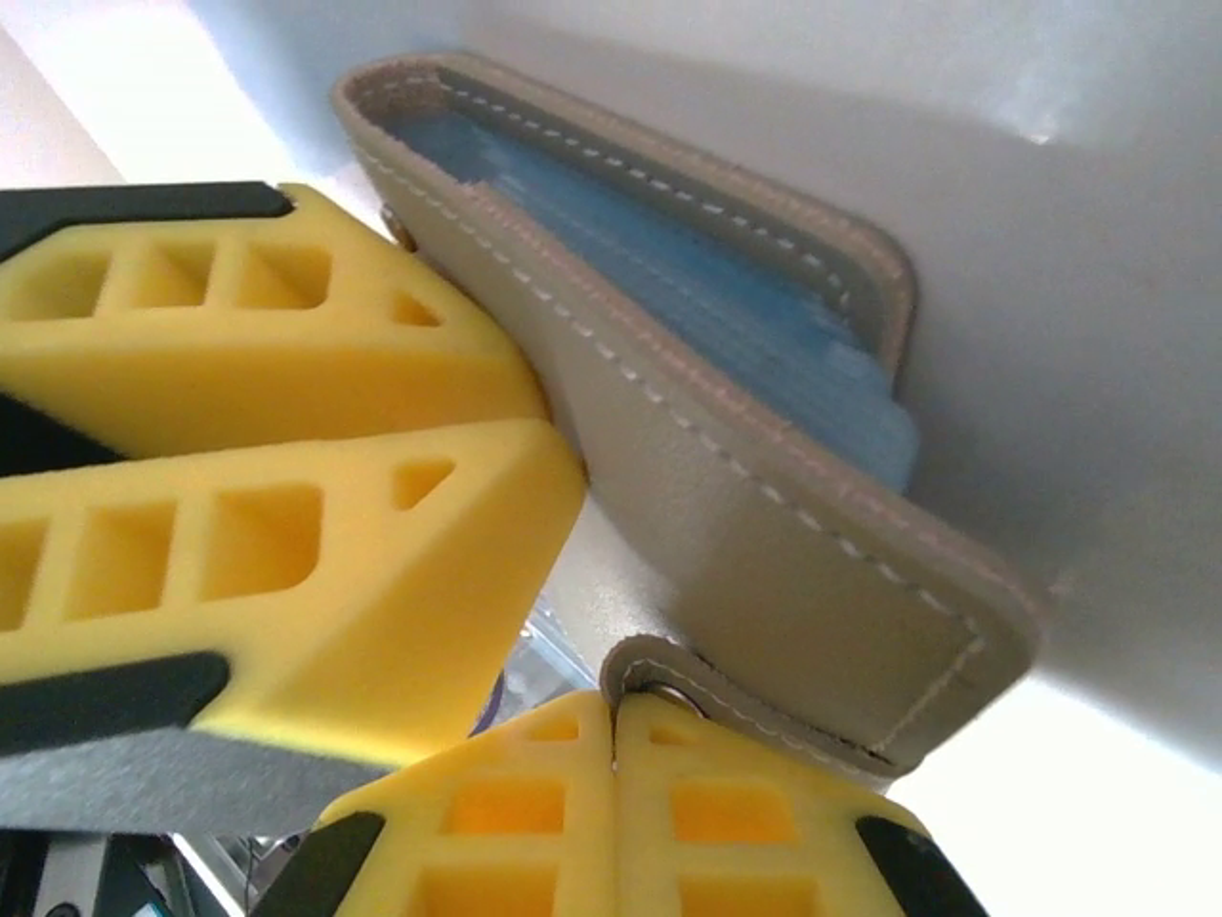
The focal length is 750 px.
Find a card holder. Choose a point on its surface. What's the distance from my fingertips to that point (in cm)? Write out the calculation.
Where the fingertips would meet: pixel (618, 727), depth ≈ 9.4 cm
Card holder: pixel (711, 323), depth ≈ 6.3 cm
Forward = object depth - fingertip depth = 6.3 - 9.4 = -3.1 cm
Right of the fingertips ≈ 0.7 cm
Down from the fingertips ≈ -4.5 cm
Total distance = sqrt(forward^2 + right^2 + down^2) = sqrt((-3.1)^2 + 0.7^2 + (-4.5)^2) = 5.5 cm
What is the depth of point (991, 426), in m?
0.058
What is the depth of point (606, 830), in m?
0.061
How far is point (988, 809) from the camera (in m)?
0.108
